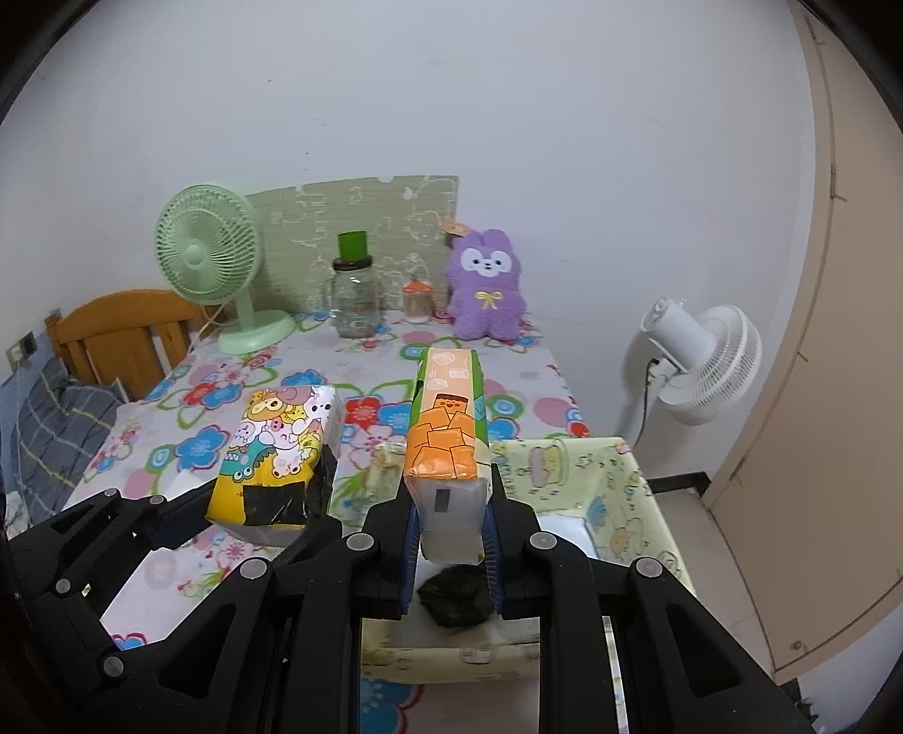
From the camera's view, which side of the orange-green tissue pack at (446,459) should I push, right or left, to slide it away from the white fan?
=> right
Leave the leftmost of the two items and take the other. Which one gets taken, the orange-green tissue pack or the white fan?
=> the white fan
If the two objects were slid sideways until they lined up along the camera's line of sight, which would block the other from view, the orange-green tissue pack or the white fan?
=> the orange-green tissue pack
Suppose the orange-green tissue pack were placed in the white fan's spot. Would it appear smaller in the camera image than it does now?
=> yes
